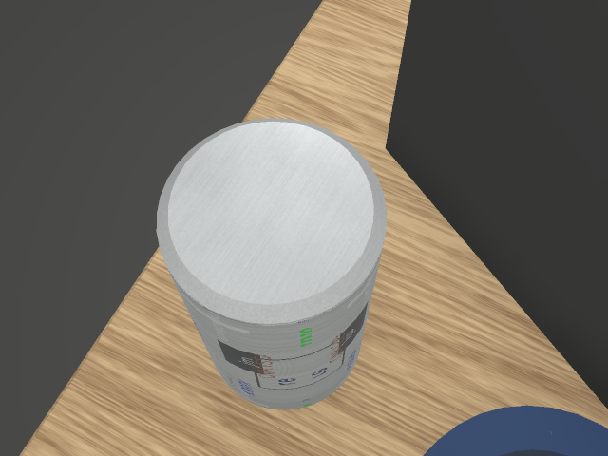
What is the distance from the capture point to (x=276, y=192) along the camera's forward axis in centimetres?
19.6

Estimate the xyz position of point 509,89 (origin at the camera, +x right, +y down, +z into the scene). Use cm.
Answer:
(6.9, -4.6, 23.2)

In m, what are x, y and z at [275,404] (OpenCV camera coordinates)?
(-0.011, 0.070, 0.276)

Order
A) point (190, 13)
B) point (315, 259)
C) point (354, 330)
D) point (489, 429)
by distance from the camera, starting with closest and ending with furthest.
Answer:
point (315, 259) < point (354, 330) < point (489, 429) < point (190, 13)

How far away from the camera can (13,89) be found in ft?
4.298

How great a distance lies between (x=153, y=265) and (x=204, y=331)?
110 millimetres

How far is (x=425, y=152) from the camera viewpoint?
0.310m

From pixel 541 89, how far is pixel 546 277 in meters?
0.089

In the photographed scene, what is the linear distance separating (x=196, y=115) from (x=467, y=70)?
1.076 metres

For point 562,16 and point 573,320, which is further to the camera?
point 573,320

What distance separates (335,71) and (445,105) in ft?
0.351

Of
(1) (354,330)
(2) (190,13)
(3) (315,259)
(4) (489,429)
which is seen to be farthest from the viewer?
(2) (190,13)

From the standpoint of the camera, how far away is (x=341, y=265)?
0.610 ft

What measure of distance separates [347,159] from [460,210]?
12.4cm

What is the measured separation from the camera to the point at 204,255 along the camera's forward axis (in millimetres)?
188

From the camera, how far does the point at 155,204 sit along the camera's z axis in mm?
1199

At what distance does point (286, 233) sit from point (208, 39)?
48.84 inches

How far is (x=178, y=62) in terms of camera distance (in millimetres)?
1335

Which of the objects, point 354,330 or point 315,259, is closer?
point 315,259

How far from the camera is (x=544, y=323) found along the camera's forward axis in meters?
0.297

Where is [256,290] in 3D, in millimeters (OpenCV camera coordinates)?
(-12, 17, 183)

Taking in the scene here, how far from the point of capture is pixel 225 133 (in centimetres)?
20.5
